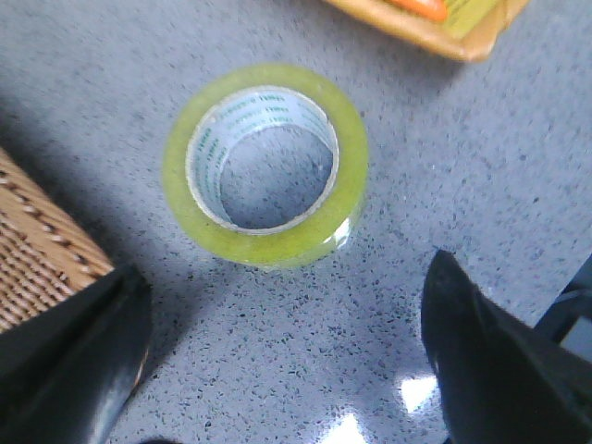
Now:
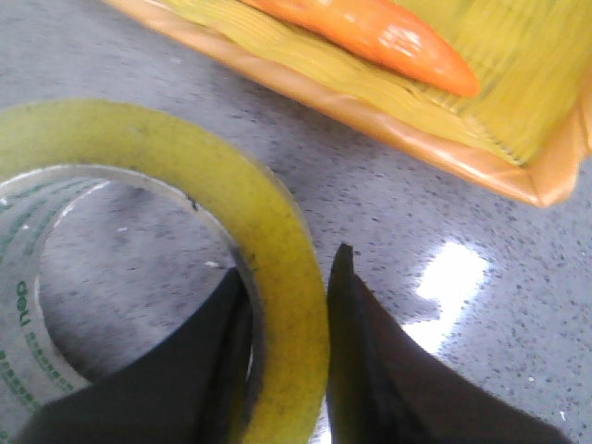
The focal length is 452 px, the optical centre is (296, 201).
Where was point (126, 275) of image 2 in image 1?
[137, 143]
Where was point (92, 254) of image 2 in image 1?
[112, 124]
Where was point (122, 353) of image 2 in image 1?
[122, 206]
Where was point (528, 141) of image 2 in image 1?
[468, 16]
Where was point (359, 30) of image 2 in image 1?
out of view
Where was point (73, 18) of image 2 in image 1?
out of view
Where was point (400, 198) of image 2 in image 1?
[374, 102]
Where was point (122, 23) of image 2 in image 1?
out of view
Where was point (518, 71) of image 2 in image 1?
out of view
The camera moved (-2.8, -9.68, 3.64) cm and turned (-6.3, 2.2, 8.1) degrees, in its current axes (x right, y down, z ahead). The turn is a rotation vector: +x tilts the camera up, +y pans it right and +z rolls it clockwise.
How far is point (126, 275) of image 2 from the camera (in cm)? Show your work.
In image 1: (137, 143)
Lens distortion: small
Without the rotation = (137, 143) rotated by (6.3, -2.2, -8.1) degrees = (104, 116)
Disparity in y = 116 - 275 = -159 px
Pixels from centre = 116 - 201 = -85 px
Depth = (focal length · move down - pixels from centre · move ahead) / disparity = (452 · (-9.68) - (-85) · 3.64) / (-159) = (-4375.36 - (-309.4)) / (-159) = -4065.96 / (-159) = 25.6 cm
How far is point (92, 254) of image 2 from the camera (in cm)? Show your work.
In image 1: (112, 124)
Lens distortion: small
Without the rotation = (112, 124) rotated by (6.3, -2.2, -8.1) degrees = (74, 99)
Disparity in y = 99 - 254 = -155 px
Pixels from centre = 99 - 201 = -102 px
Depth = (focal length · move down - pixels from centre · move ahead) / disparity = (452 · (-9.68) - (-102) · 3.64) / (-155) = (-4375.36 - (-371.28)) / (-155) = -4004.08 / (-155) = 25.8 cm
